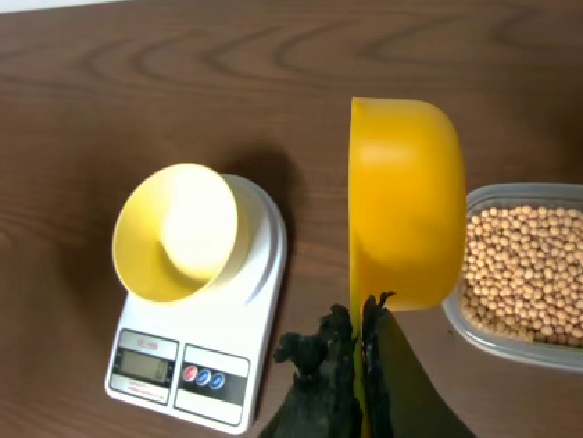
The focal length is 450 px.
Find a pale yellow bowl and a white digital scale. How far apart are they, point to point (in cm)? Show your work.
Pale yellow bowl: pixel (199, 242), depth ≈ 41.0 cm
White digital scale: pixel (186, 362), depth ≈ 40.0 cm
Gap in the image plane ≈ 10.6 cm
Depth gap = 41.0 − 40.0 = 1.0 cm
Straight-line distance = √(gap in the image plane² + depth gap²) = √(10.6² + 1.0²) = 10.6 cm
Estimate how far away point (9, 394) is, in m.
0.462
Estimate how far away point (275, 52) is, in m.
0.518
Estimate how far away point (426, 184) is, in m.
0.106
